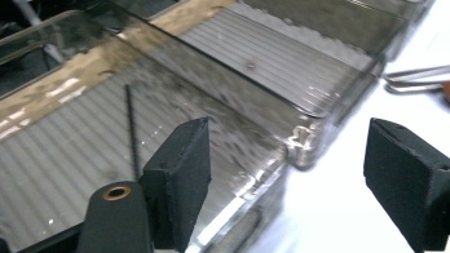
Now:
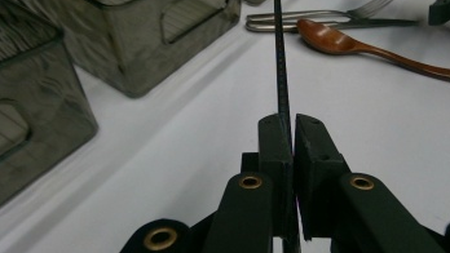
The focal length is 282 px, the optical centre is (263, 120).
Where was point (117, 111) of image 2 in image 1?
[292, 184]
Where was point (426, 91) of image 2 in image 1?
out of view
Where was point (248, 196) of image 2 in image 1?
on the gripper
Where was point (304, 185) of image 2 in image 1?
on the gripper
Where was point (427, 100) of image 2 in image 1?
out of view
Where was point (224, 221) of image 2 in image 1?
on the gripper
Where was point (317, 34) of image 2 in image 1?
out of view
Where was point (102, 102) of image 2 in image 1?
hidden
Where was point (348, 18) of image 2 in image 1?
out of view
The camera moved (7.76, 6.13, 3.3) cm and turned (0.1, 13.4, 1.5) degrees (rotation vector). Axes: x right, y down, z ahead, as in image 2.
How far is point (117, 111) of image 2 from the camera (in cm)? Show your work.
Same point in image 1: (292, 184)
Lens distortion: small
Without the rotation = (292, 184) rotated by (-0.1, -13.4, -1.5) degrees = (227, 185)
Disparity in x = 227 − 117 = 110 px
Pixels from centre = 227 − 263 = -36 px
Depth = (focal length × move right − pixels from centre × move ahead) ÷ disparity = (282 × 7.76 − (-36) × 3.3) ÷ 110 = (2188.32 − (-118.8)) ÷ 110 = 2307.12 ÷ 110 = 21.0 cm
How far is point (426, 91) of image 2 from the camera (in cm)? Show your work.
Same point in image 1: out of view, so can't triangulate
Depth ≈ 28.4 cm
